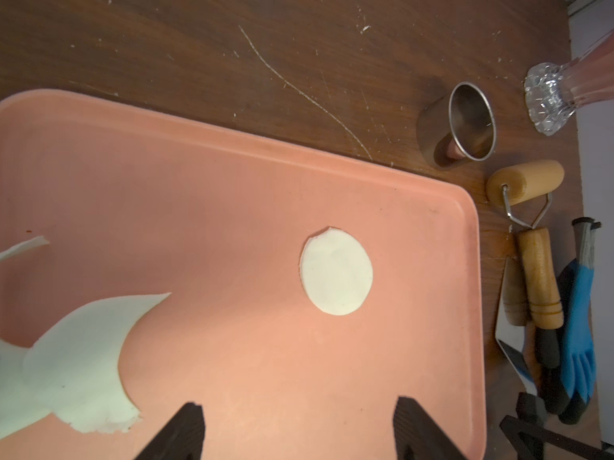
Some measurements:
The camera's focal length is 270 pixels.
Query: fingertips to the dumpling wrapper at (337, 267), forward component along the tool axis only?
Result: 12.6 centimeters
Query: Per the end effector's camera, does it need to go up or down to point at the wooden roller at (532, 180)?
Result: up
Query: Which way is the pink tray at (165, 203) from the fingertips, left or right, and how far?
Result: 7.6 centimeters to the left
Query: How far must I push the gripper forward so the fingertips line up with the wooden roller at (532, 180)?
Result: 23.0 centimeters
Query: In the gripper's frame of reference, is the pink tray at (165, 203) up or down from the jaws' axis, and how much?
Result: 3.9 centimeters up
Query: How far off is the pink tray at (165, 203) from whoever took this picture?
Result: 16.7 centimeters
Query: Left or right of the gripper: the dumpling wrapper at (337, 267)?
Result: right
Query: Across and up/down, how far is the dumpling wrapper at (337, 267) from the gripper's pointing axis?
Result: 4.2 centimeters to the right and 2.0 centimeters down
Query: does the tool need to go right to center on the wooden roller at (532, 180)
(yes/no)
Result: yes
